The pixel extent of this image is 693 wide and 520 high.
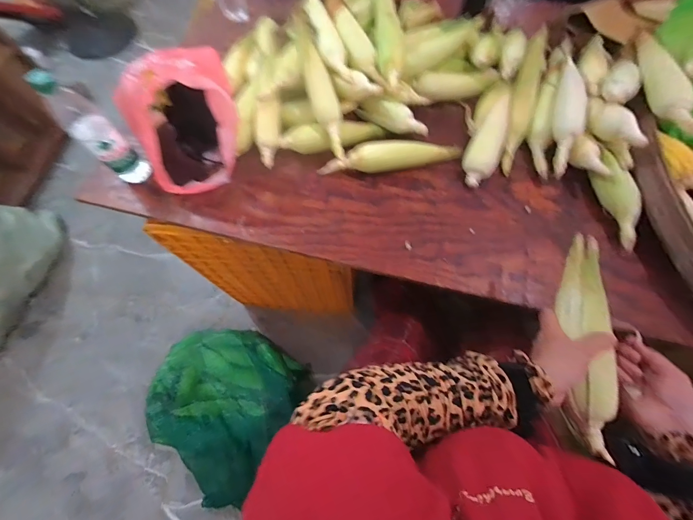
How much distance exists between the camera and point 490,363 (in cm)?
33.3

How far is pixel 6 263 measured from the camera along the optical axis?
3.837 feet

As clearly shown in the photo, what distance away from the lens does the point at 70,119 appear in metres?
0.536

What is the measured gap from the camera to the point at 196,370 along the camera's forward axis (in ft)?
3.416

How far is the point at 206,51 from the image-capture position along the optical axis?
69.5 centimetres

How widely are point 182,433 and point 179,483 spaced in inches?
13.32

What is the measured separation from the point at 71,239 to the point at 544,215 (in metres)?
1.859

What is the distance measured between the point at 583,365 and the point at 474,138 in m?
0.486

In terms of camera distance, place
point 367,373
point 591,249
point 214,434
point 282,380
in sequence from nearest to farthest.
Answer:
point 367,373 < point 591,249 < point 214,434 < point 282,380

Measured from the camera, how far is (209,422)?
0.928m

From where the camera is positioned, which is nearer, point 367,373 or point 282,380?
point 367,373

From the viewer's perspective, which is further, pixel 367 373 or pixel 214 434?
pixel 214 434

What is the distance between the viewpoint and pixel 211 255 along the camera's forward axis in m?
0.794

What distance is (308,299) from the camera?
116.6 cm

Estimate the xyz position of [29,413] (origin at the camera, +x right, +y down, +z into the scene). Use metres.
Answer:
(-1.188, 0.575, 1.163)

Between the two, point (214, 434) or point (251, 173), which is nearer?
point (251, 173)

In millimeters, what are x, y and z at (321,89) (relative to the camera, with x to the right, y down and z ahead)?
(-50, -342, 623)

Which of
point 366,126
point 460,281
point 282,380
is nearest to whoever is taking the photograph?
point 460,281

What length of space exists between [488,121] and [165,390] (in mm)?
1122

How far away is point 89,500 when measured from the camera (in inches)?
41.36

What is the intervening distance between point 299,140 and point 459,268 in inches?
16.55

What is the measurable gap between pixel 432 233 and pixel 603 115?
0.407 meters

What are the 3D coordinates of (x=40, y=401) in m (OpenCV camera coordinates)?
(-1.162, 0.535, 1.177)
